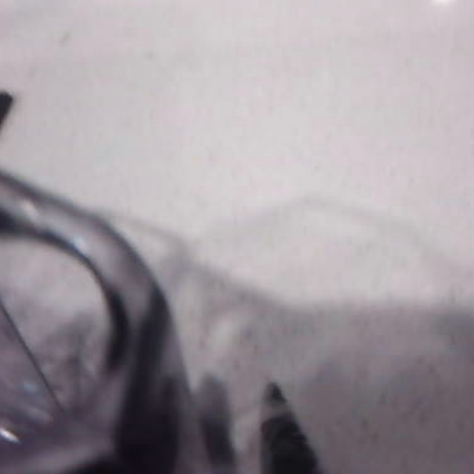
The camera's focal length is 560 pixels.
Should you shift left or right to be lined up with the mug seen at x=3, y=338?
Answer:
left
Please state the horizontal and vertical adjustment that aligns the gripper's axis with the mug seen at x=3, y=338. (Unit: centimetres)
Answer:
6.2 cm left, then 3.8 cm down
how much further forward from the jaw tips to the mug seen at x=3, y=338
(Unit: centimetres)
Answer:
4.6 cm
